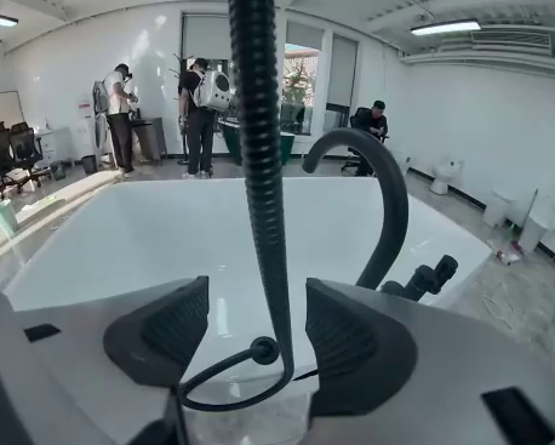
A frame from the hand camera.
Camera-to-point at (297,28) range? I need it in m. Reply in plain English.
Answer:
Relative to the camera, the point at (297,28) sits at a depth of 2.15 m.
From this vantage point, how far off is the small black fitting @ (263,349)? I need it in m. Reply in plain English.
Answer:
As far as I can tell, the small black fitting @ (263,349) is 0.25 m from the camera.
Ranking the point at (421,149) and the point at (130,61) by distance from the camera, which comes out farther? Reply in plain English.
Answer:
Between the point at (421,149) and the point at (130,61), the more distant from the lens is the point at (421,149).
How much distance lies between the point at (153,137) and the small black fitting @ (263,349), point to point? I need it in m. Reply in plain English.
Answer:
A straight line from the point at (153,137) to the small black fitting @ (263,349) would be 3.14 m long.
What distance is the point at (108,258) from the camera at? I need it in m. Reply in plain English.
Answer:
Along the camera's viewing axis, the point at (108,258) is 0.56 m out.
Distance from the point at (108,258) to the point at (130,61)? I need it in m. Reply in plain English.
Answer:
Measured point to point, the point at (130,61) and the point at (108,258) are 3.33 m apart.
